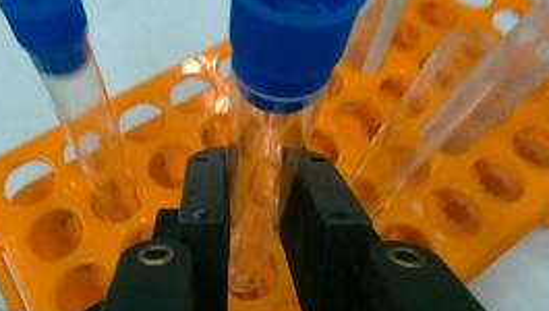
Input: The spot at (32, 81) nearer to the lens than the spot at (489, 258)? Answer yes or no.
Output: No.
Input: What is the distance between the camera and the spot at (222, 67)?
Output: 18.0 centimetres.
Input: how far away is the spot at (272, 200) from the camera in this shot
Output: 8.3 centimetres.
